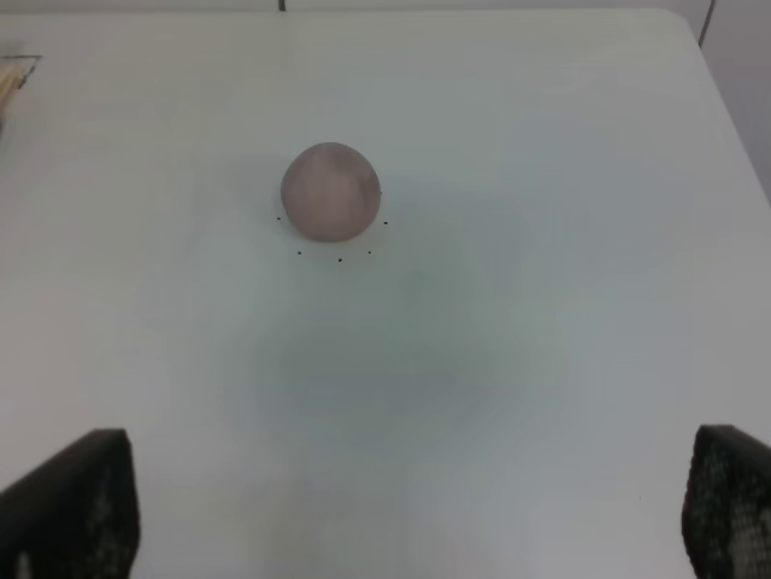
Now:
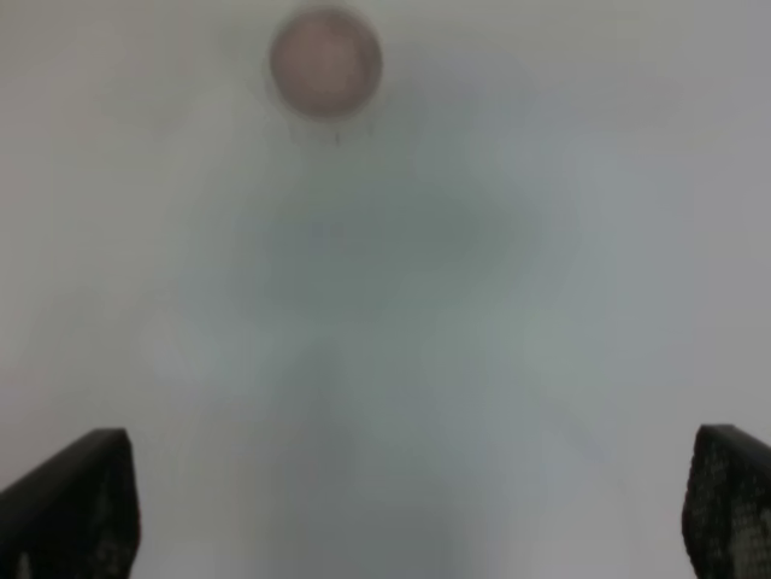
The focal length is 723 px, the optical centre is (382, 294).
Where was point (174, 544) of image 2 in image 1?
out of view
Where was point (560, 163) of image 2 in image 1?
[542, 279]
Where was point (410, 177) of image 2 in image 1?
[405, 291]
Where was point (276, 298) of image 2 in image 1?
[280, 398]
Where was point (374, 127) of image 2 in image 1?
[373, 249]
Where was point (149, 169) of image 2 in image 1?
[169, 285]
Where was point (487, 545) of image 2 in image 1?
out of view
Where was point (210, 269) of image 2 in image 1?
[219, 372]
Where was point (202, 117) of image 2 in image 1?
[219, 241]
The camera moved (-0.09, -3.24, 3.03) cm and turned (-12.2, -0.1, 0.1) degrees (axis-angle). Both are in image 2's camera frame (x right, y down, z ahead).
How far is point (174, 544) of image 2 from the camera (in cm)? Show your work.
In image 1: out of view, so can't triangulate
Depth ≈ 33.9 cm
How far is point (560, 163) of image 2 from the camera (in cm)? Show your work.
In image 1: (542, 279)
Lens distortion: small
With the camera's turn undone = (542, 279) rotated by (12.2, 0.1, -0.1) degrees = (548, 122)
Disparity in y = 122 - 163 = -41 px
Pixels from centre = 122 - 294 = -172 px
Depth = (focal length · move down - pixels from centre · move ahead) / disparity = (723 · (-3.24) - (-172) · 3.03) / (-41) = (-2342.52 - (-521.16)) / (-41) = -1821.36 / (-41) = 44.4 cm
